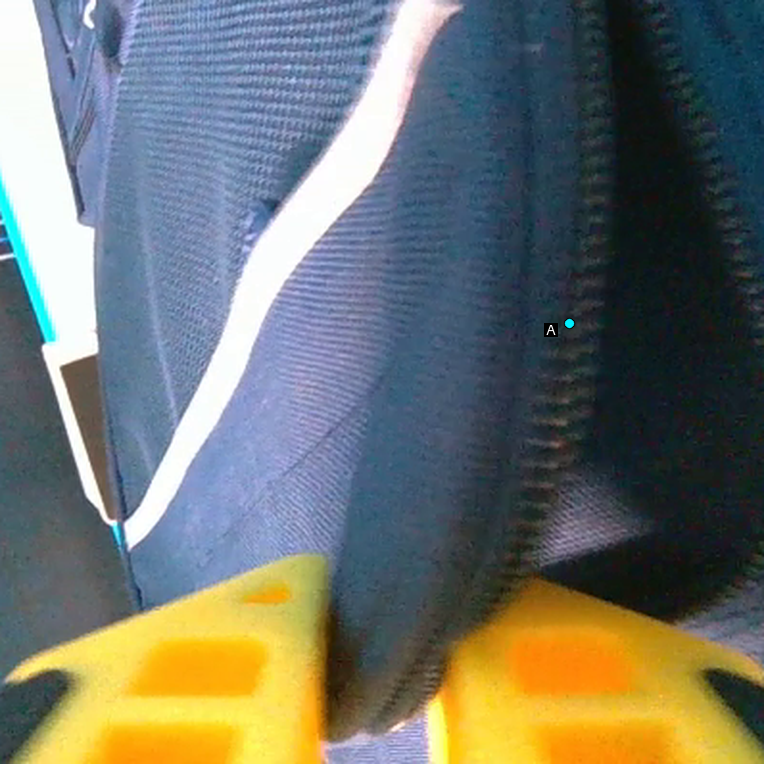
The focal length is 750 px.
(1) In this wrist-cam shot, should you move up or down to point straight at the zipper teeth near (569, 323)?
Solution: Up
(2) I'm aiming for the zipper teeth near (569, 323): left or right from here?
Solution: Right
